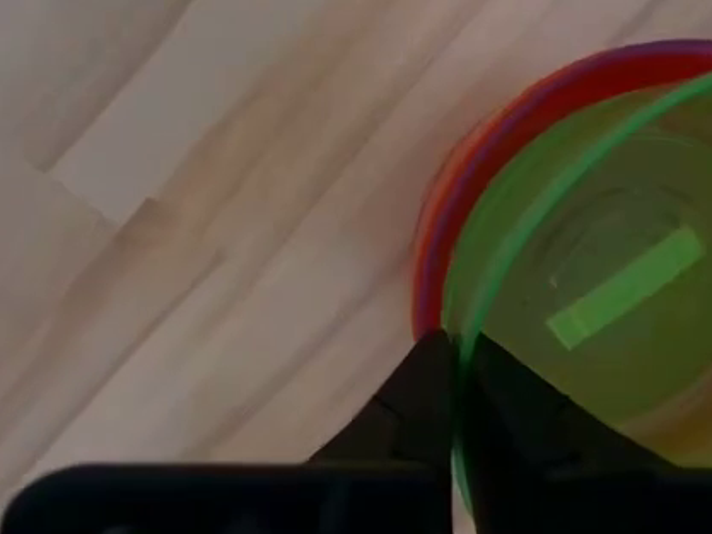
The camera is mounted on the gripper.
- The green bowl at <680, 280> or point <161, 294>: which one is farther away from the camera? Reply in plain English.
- Point <161, 294> is the more distant one.
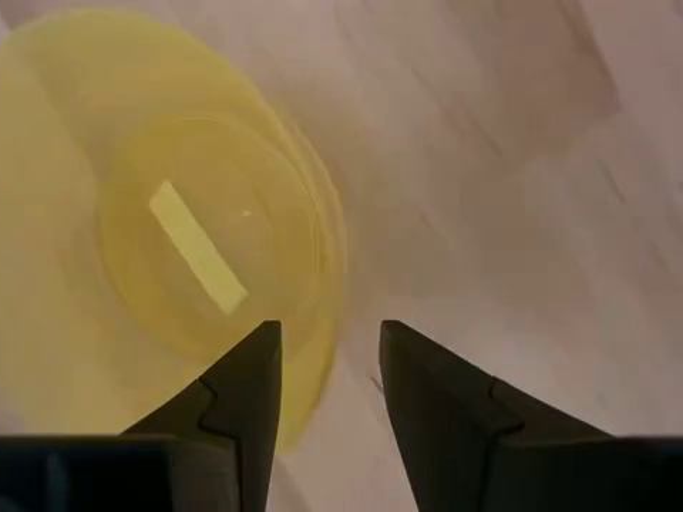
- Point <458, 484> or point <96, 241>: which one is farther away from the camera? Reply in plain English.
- Point <96, 241> is the more distant one.
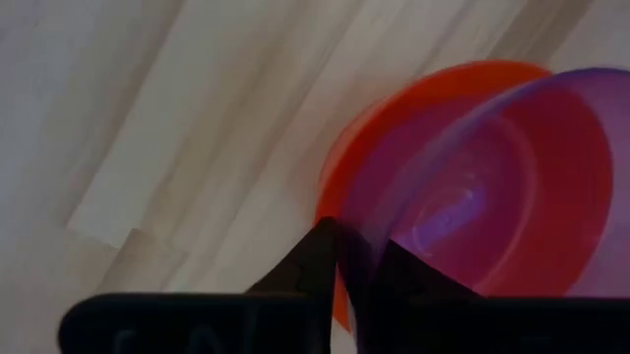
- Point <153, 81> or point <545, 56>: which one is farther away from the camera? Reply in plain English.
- Point <545, 56> is the more distant one.
